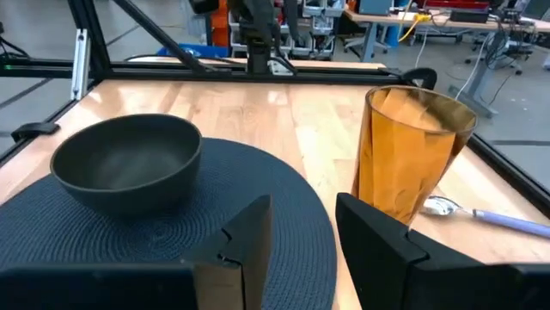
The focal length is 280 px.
Under 40 inches from the camera, point x=328, y=174? Answer in JSON. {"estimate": true}
Quick one: point x=71, y=245 nearer the lens than point x=228, y=185? Answer in JSON. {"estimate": true}
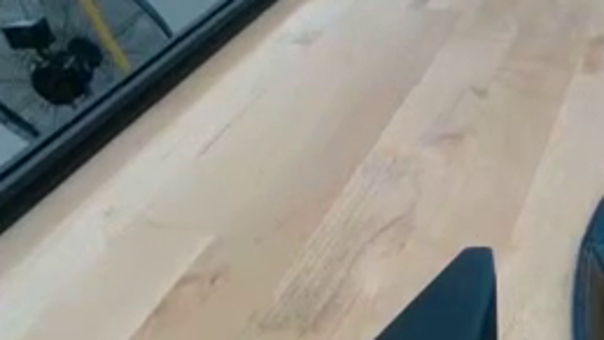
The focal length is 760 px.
Under 6.9 inches from the camera, point x=362, y=303? Answer in JSON. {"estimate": false}
Quick one: point x=567, y=185 nearer the lens than point x=187, y=140? Answer in JSON. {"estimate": true}
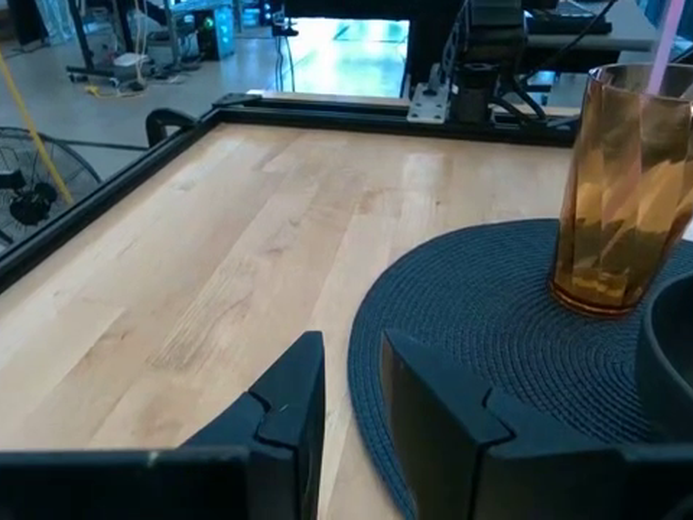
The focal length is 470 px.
Under 36 inches from the camera, point x=325, y=218? Answer in JSON. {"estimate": true}
Quick one: point x=403, y=405 nearer the lens than point x=293, y=233? Answer in JSON. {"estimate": true}
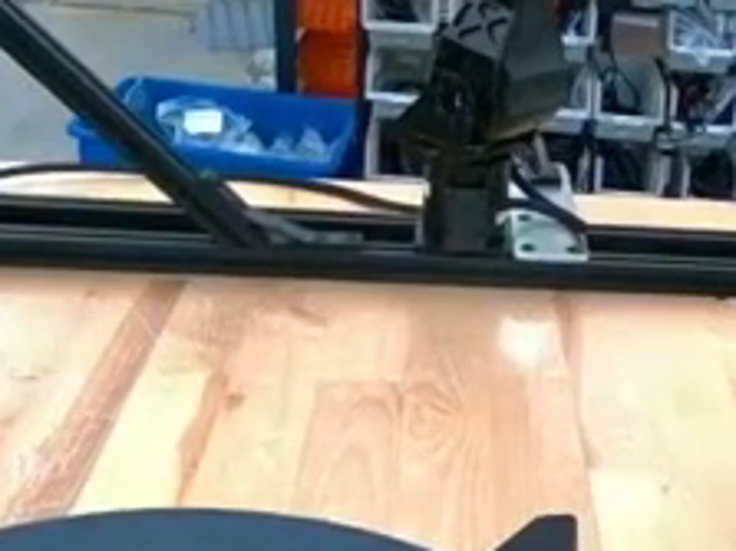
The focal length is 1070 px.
Under 47 inches from the camera, point x=130, y=212? Answer in JSON. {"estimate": true}
Quick one: point x=47, y=513 nearer the lens than point x=341, y=298? Answer in JSON. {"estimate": true}
